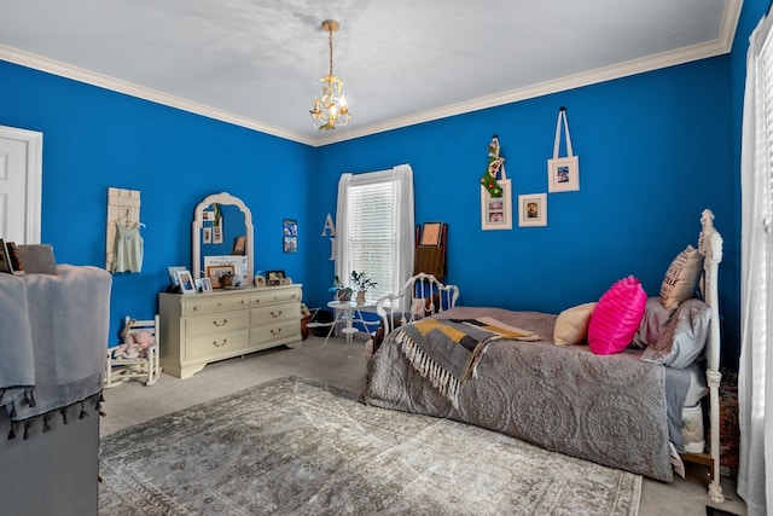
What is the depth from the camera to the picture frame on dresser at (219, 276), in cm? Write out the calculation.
Edges: (205, 275), (234, 275)
Physical span parallel to the image plane ≈ 32.1 cm
Span in the image = 234 − 205 = 29 px
Focal length ≈ 400 px
Distance from the camera = focal length × physical span / span in the image = 400 × 32.1 / 29 = 442.8 cm
